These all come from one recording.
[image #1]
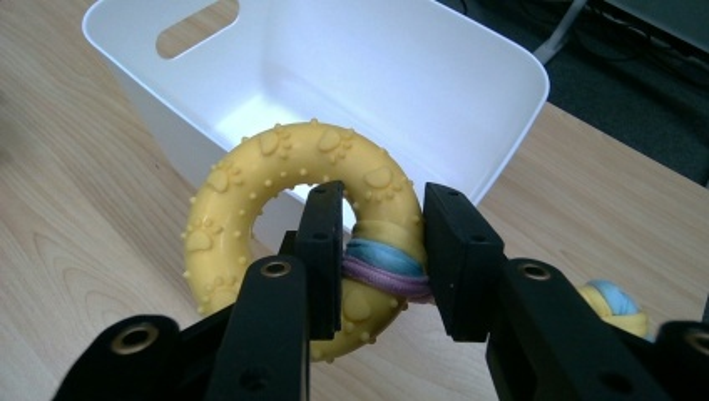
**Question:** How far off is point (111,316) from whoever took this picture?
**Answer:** 27.2 centimetres.

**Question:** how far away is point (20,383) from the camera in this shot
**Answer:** 24.7 centimetres.

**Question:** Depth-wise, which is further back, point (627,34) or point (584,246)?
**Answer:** Point (627,34).

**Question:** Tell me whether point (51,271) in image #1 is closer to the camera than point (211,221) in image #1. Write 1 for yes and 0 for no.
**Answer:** 0

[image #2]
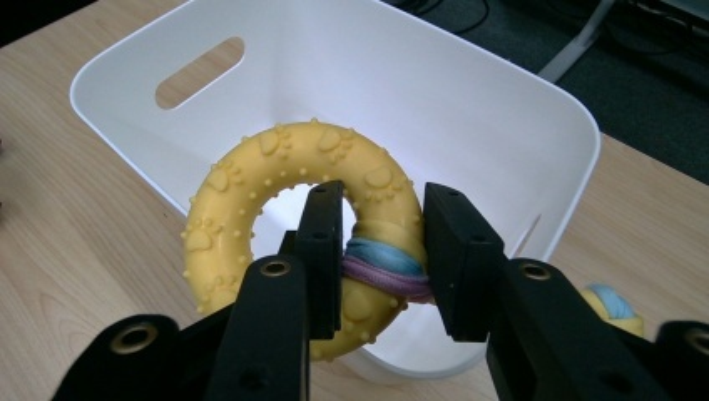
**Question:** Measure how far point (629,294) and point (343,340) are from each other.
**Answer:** 31.1 centimetres.

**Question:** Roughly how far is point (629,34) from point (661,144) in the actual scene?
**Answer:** 55.7 centimetres.

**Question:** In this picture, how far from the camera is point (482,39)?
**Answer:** 139.5 centimetres.

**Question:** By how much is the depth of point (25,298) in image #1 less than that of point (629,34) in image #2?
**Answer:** 117.3 centimetres.

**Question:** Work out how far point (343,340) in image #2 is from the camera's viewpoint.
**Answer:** 8.9 centimetres.

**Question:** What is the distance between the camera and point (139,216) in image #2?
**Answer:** 32.3 centimetres.

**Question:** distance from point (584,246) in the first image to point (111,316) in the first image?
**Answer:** 40.4 centimetres.

